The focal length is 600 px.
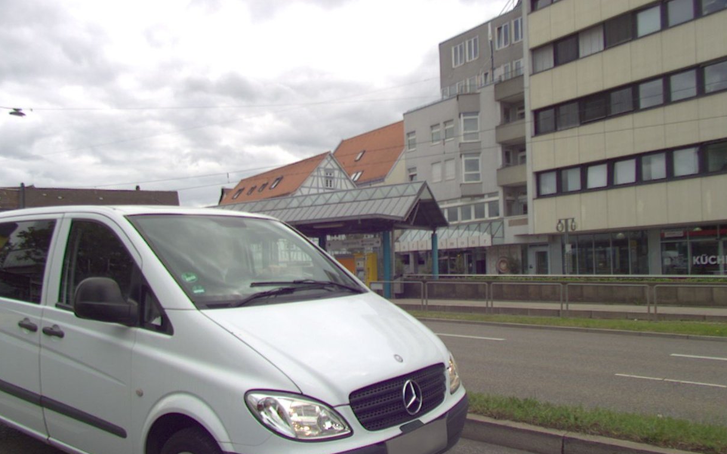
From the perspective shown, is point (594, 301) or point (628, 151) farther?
point (628, 151)

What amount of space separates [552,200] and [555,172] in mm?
1724

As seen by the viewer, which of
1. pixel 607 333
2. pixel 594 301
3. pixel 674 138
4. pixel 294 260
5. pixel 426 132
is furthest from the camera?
pixel 426 132

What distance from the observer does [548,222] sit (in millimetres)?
36943

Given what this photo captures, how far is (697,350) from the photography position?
11.3 m

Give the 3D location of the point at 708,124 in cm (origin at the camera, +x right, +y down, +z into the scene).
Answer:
(1665, -476, 3001)

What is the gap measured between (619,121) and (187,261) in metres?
33.2

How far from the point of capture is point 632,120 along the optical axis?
1301 inches

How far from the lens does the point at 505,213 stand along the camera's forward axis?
41.2 meters

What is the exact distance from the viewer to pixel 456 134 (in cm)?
4476

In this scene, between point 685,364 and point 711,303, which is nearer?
point 685,364

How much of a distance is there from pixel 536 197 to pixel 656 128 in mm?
8076

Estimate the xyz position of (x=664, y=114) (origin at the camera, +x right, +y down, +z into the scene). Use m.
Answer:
(15.38, -5.55, 31.67)

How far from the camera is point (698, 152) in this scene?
30.7 metres

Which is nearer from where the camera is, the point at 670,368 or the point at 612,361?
the point at 670,368

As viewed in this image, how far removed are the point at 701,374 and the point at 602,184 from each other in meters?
28.4

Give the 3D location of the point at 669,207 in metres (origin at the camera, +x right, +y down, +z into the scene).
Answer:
(15.56, -0.89, 31.27)

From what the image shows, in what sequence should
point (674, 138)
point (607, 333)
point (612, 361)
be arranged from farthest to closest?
1. point (674, 138)
2. point (607, 333)
3. point (612, 361)

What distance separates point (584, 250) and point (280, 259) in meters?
38.8

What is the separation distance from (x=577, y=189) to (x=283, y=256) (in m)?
34.3

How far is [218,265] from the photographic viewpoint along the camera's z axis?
17.1ft

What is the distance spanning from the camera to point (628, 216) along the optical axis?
33.0m

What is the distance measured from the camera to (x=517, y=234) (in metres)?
40.1
